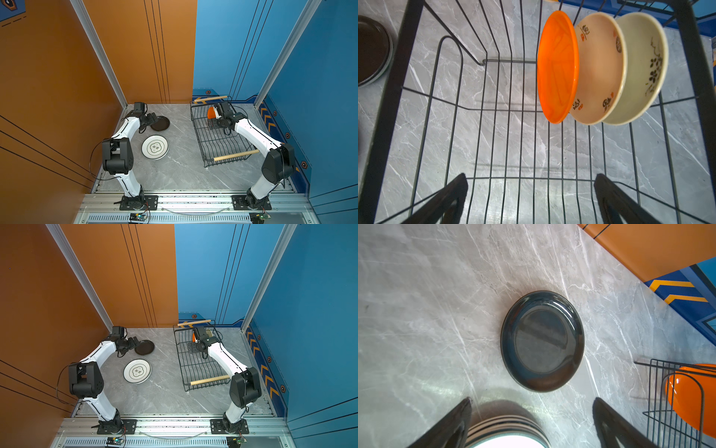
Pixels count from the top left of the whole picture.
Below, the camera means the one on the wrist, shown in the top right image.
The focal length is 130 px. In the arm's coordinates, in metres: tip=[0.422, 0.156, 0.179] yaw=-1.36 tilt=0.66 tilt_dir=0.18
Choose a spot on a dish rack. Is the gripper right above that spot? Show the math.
Dish rack: pixel (403, 48)
Going straight down, the gripper lands at: (529, 151)
Offset right in the picture ≈ -0.127 m
Offset up in the picture ≈ 0.110 m
Picture right, in the arm's axes = (cos(yaw), sin(yaw)) = (cos(-1.36), sin(-1.36)) = (0.209, -0.978)
Picture up, in the arm's axes = (-sin(yaw), cos(yaw)) = (0.978, 0.209)
Move = offset right × picture right + offset up × picture up = -0.127 × (0.209, -0.978) + 0.110 × (0.978, 0.209) = (0.081, 0.147) m
Goal = tip + move = (0.422, 0.156) + (0.081, 0.147) = (0.503, 0.303) m
Length of the move = √(0.081² + 0.147²) = 0.168 m
Lined up (within 0.02 m)? 0.168 ≥ 0.02, so no
